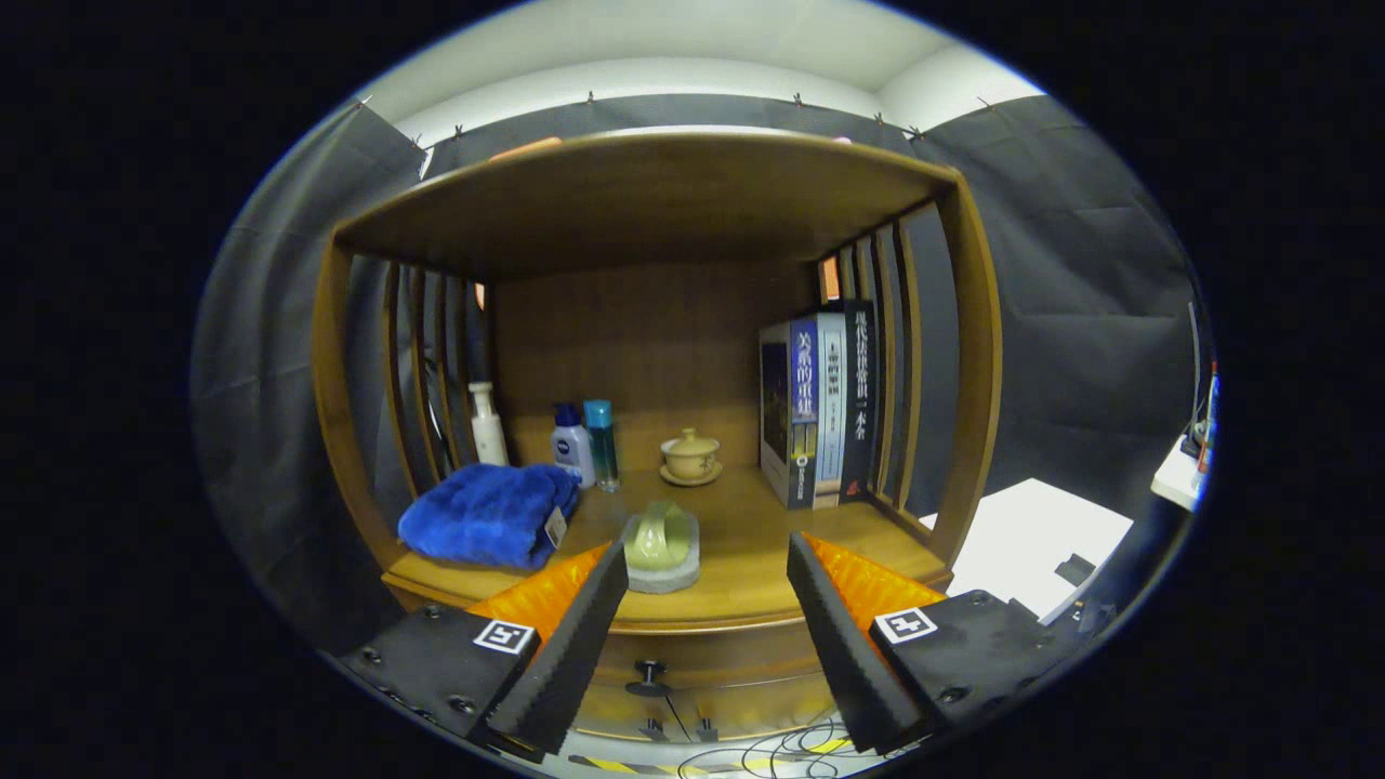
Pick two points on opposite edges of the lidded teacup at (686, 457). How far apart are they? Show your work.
Actual span ≈ 8.2 cm
Edge pixels: (662, 455), (719, 460)
Apparent span = sqrt((719 - 662)^2 + (460 - 455)^2) = 57 px
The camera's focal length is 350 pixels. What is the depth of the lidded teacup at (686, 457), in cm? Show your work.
Depth = focal length * actual span / apparent span = 350 * 8.2 / 57 = 50.4 cm
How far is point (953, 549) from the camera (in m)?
0.230
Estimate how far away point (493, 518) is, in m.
0.293
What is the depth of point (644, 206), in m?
0.305
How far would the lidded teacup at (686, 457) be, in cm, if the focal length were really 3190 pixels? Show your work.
Depth = focal length * actual span / apparent span = 3190 * 8.2 / 57 = 458.9 cm
